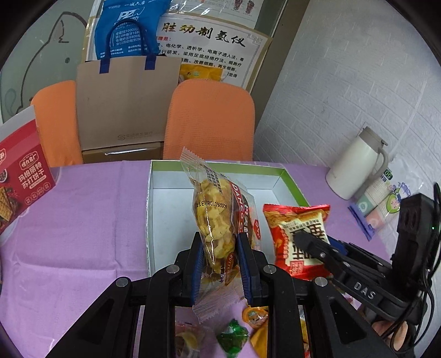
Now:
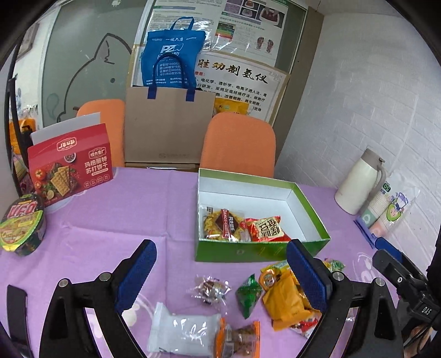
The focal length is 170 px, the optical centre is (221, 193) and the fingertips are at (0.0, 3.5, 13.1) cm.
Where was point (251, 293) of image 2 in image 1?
[235, 341]
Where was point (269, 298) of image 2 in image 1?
[258, 341]
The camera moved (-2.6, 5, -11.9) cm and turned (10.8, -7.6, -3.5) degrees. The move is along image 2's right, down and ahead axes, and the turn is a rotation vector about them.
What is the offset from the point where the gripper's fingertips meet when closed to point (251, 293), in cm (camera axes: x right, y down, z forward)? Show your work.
In image 1: (235, 341)
Lens distortion: too large to triangulate
Depth: about 22.0 cm
Right of the camera: about 4.5 cm
Down from the camera: about 15.0 cm
From the fingertips = (right, down, depth) - fingertips = (4.5, 15.0, 22.0) - (0.0, 3.5, 13.1) = (4.5, 11.5, 8.9) cm
If I closed now, would that point be between the fingertips? no
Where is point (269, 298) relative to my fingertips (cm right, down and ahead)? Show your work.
In image 1: (258, 341)
Lens distortion: too large to triangulate
Depth: about 22.7 cm
Right of the camera: about 7.6 cm
Down from the camera: about 16.9 cm
From the fingertips = (right, down, depth) - fingertips = (7.6, 16.9, 22.7) - (0.0, 3.5, 13.1) = (7.6, 13.4, 9.6) cm
If I closed now, would that point be between the fingertips? no
